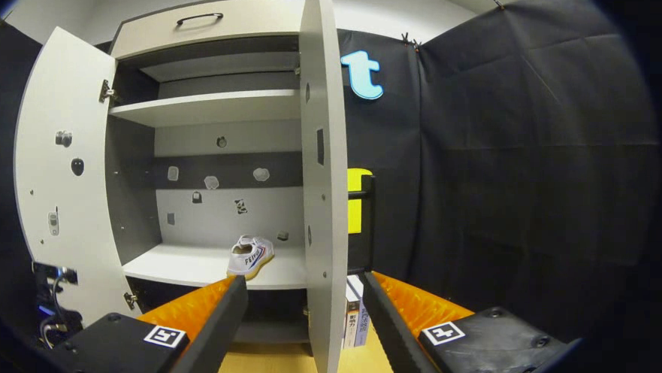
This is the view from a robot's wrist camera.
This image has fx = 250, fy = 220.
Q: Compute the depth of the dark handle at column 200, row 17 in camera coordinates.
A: 36.5 cm
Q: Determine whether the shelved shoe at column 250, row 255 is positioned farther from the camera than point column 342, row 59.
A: no
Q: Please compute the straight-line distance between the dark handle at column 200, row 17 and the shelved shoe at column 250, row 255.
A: 65.0 cm
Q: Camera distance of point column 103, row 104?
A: 32.3 cm
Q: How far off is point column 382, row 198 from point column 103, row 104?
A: 112.3 cm
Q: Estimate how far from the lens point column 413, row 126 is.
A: 114.3 cm
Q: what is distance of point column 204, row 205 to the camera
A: 70.0 cm
